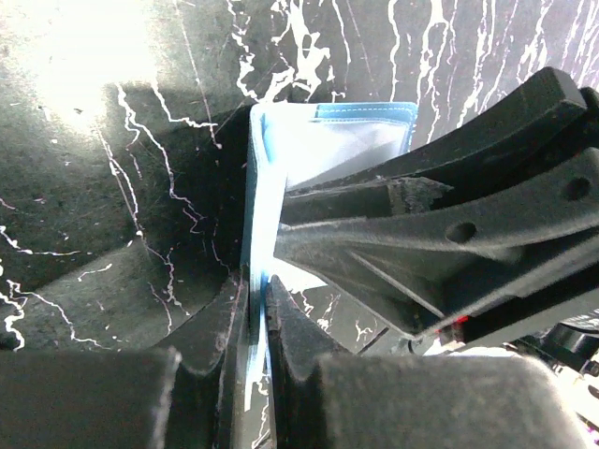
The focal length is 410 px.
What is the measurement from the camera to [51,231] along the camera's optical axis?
131 mm

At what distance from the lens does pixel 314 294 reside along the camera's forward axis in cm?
27.7

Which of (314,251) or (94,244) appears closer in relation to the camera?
(94,244)

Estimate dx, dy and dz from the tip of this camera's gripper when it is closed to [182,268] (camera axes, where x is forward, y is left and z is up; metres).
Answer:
(0.032, 0.037, -0.001)

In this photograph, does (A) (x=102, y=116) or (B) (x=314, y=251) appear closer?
(A) (x=102, y=116)

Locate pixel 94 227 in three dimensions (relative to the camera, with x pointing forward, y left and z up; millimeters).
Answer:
(141, 75, -1)

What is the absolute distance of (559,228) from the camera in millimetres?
120

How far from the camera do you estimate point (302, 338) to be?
8.3 cm

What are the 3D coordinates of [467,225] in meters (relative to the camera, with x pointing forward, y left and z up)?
(0.140, -0.056, 0.000)

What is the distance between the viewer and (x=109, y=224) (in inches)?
5.69

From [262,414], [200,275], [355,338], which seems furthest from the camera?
[355,338]

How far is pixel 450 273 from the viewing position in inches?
6.60

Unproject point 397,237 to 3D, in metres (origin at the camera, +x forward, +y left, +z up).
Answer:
(0.149, -0.035, -0.005)

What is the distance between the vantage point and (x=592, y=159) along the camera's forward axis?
0.391 ft

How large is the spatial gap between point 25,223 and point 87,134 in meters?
0.035

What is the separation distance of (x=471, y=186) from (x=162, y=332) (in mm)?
151

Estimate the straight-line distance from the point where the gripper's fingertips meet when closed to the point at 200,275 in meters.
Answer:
0.053

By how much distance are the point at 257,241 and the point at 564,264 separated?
3.73 inches

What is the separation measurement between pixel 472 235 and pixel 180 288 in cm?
12.4

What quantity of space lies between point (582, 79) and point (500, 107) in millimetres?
423

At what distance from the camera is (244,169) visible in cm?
18.1

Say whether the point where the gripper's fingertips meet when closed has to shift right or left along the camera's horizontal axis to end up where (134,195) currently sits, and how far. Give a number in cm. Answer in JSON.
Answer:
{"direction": "left", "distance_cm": 4.6}

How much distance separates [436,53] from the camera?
0.250 metres

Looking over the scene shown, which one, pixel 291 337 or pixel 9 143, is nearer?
pixel 291 337

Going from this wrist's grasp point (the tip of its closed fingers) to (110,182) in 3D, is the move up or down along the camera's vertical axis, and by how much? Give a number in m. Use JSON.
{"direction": "up", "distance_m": 0.034}

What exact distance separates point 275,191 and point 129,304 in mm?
93

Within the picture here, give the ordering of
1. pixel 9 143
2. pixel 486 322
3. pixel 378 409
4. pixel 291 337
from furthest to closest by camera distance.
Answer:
pixel 486 322
pixel 9 143
pixel 291 337
pixel 378 409
